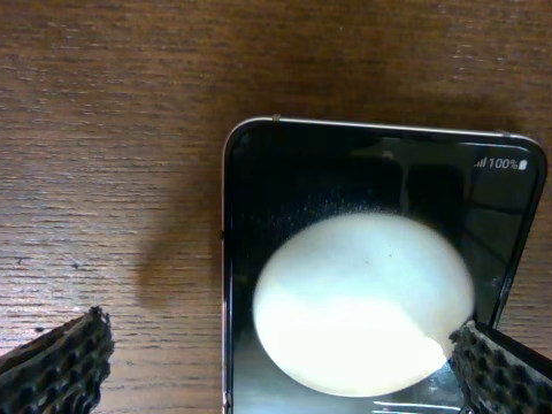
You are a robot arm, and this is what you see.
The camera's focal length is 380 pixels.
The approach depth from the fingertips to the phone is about 1.0 cm.
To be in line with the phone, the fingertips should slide 0.6 cm right.
